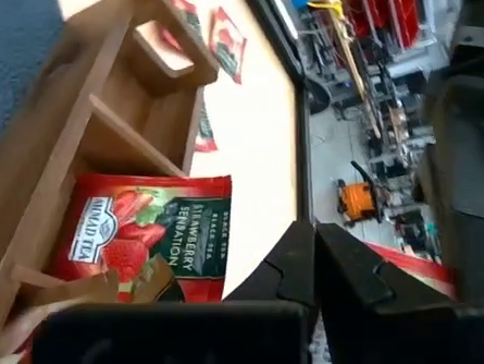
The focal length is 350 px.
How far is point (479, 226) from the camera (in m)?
0.119
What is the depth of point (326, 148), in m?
3.864
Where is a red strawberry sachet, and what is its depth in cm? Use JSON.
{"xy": [137, 217], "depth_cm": 16.7}
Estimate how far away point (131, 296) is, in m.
0.137
